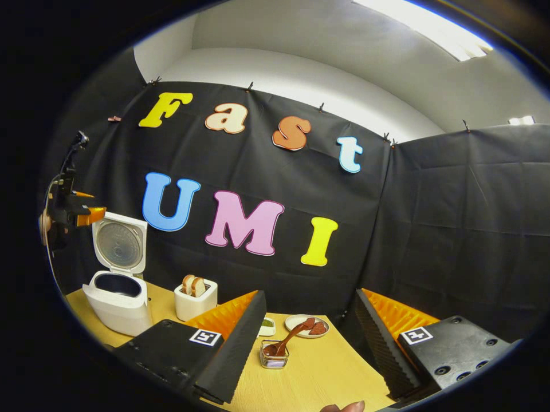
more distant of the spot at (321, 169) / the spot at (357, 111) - The spot at (357, 111).
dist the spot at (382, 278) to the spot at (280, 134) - 1.16 m.
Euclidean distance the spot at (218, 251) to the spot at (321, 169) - 0.78 m.
